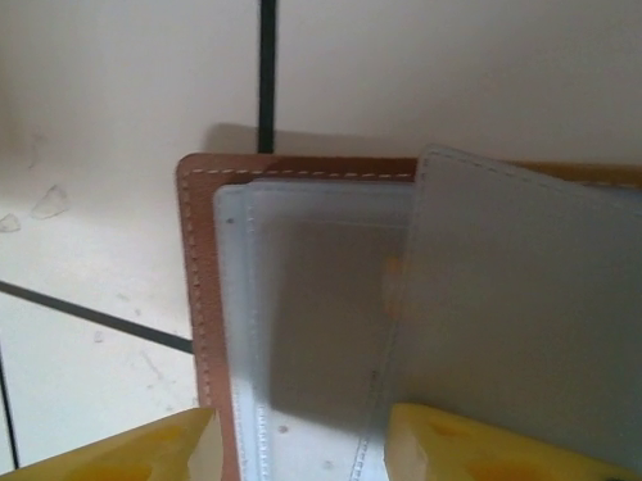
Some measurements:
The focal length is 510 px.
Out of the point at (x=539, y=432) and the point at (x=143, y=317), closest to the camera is the point at (x=539, y=432).
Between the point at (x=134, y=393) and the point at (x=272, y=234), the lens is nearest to the point at (x=272, y=234).
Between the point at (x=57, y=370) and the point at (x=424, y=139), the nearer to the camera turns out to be the point at (x=424, y=139).
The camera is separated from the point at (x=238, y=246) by 96 millimeters.
